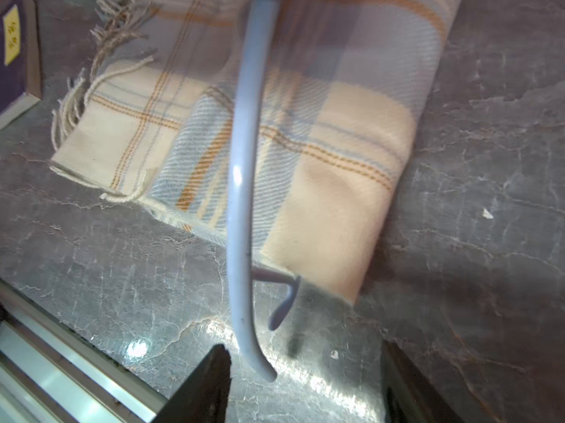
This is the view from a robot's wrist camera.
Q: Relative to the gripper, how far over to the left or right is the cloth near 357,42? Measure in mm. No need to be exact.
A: 35 millimetres right.
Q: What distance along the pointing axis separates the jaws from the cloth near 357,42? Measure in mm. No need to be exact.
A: 131 millimetres.
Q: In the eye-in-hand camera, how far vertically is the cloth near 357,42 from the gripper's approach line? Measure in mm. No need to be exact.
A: 104 millimetres up.
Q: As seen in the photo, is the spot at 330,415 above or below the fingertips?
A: Below.
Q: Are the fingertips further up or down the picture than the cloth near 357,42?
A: Down.
